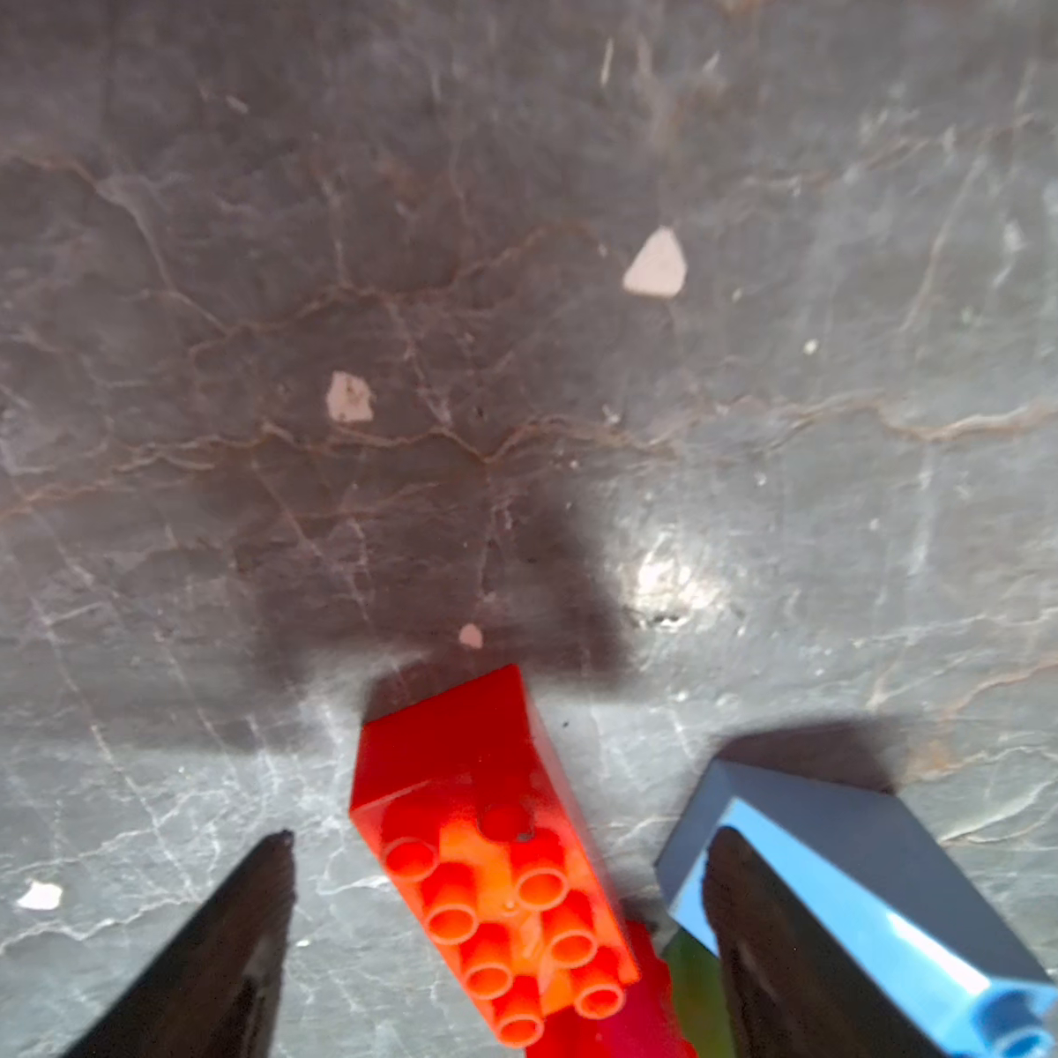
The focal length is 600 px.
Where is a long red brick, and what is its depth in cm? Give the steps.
Location: (455, 778)
Edge pixels: (405, 903), (584, 830)
Size in the image = sqrt((584 - 405)^2 + (903 - 830)^2) = 193 px
Real size: about 3.2 cm
Distance = focal length * real size / size in the image = 600 * 3.2 / 193 = 9.9 cm
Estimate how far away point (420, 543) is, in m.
0.10
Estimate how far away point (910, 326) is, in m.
0.09
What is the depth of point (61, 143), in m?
0.07
